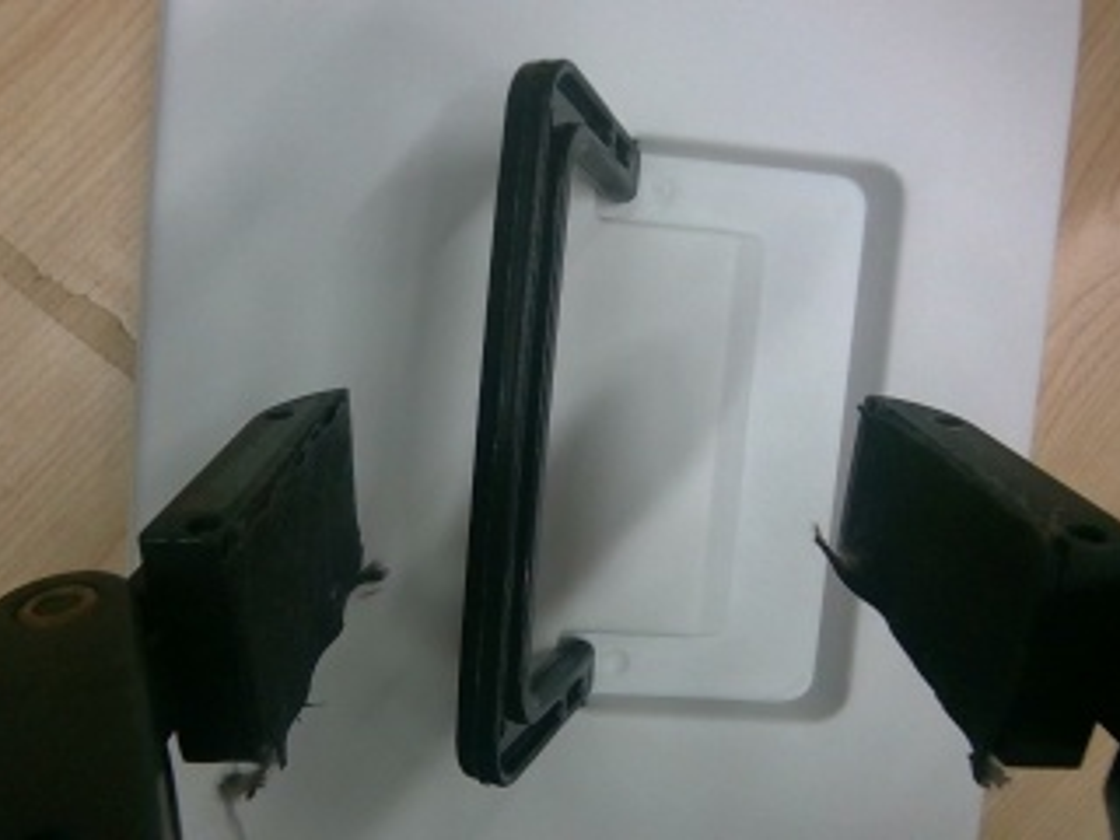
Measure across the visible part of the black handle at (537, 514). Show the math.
Actual size ≈ 10.3 cm
Endpoints: (513, 783), (578, 72)
Apparent size = √((578 − 513)² + (783 − 72)²) = 714 px
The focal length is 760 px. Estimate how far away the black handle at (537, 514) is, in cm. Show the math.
Depth = focal length × actual size ÷ apparent size = 760 × 10.3 ÷ 714 = 11.0 cm
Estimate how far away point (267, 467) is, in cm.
8.1
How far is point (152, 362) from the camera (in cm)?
14.6
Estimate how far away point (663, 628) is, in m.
0.154
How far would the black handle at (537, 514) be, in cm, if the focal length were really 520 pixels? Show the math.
Depth = focal length × actual size ÷ apparent size = 520 × 10.3 ÷ 714 = 7.5 cm
